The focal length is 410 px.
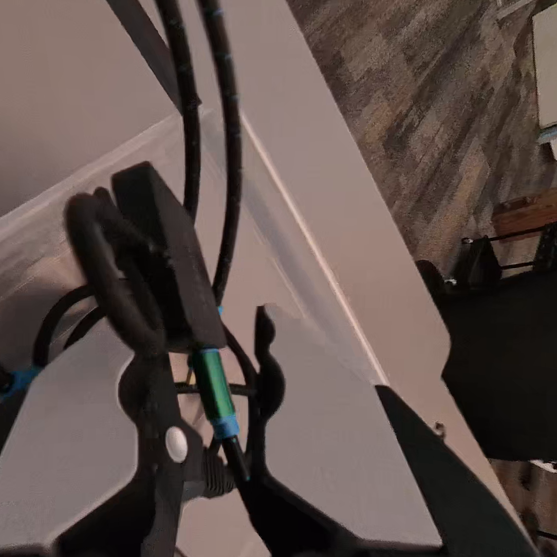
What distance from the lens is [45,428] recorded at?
0.072 meters

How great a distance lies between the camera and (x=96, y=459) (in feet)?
0.221

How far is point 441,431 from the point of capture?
56.4cm

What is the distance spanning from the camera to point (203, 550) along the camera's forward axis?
252 millimetres

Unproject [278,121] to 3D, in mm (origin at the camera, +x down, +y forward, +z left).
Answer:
(-127, 377, 6)

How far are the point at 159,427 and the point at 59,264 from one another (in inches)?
5.45

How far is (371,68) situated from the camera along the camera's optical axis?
6.702 ft

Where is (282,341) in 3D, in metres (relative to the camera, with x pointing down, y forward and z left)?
(0.018, 0.108, 0.000)

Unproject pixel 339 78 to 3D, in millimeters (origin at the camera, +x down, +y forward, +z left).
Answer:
(-760, 1847, -209)

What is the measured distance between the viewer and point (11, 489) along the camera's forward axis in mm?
59

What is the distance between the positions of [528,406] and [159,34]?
31.09 inches

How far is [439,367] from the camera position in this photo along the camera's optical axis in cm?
53.2

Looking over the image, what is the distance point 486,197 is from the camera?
2816 millimetres

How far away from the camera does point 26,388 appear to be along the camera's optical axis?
82 millimetres
